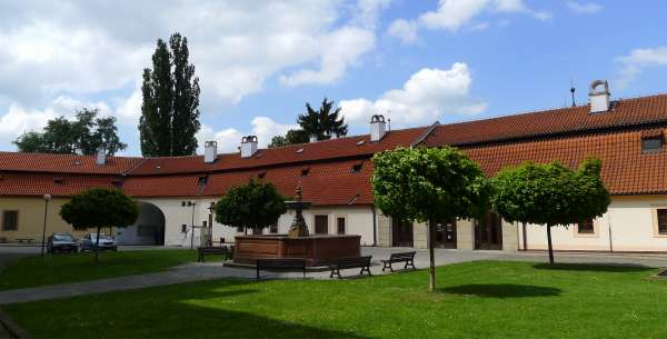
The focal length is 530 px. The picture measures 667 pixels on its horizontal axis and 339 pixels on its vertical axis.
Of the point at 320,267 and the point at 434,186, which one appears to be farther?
the point at 320,267

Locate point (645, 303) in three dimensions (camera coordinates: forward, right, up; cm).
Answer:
(1170, 694, -300)

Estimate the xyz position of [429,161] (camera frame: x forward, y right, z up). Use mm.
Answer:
(13945, 2552, 207)

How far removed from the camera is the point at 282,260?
1877 centimetres

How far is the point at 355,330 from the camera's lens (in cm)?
945

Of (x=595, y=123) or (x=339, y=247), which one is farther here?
(x=595, y=123)

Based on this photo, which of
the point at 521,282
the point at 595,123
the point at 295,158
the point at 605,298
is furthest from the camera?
the point at 295,158

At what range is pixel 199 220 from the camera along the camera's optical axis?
4741cm

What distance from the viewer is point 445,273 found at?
1864 cm

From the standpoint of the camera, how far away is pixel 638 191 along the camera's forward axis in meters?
26.0

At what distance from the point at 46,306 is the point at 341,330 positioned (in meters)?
8.06

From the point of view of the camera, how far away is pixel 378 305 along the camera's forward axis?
480 inches

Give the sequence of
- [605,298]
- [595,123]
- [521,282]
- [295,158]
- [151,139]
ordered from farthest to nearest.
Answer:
1. [151,139]
2. [295,158]
3. [595,123]
4. [521,282]
5. [605,298]

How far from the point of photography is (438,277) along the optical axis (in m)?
17.7

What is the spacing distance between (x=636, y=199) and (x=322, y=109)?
4462 cm

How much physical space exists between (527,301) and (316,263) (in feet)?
32.4

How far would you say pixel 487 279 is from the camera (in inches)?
667

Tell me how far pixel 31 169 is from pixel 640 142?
4858 cm

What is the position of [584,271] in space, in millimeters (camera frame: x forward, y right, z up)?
(19125, 9123, -3722)

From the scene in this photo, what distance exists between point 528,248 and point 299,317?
22.2 meters

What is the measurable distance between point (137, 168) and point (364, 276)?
40.2 meters

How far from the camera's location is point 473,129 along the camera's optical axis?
121 feet

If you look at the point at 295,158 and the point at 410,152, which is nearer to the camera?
the point at 410,152
